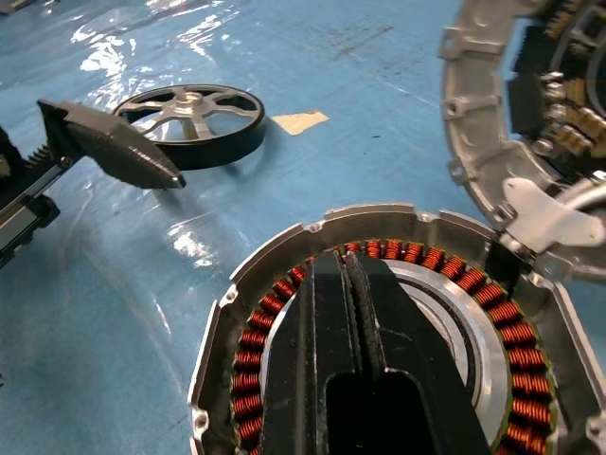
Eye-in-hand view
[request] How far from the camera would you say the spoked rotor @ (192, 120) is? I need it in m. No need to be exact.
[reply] 0.20
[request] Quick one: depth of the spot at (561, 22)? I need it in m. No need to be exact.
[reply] 0.09
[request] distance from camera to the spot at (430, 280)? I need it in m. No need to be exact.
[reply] 0.11
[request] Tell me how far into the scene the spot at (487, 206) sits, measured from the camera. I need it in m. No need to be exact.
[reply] 0.11
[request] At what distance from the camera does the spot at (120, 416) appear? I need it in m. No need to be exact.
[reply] 0.13
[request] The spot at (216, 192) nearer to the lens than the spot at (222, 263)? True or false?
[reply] false
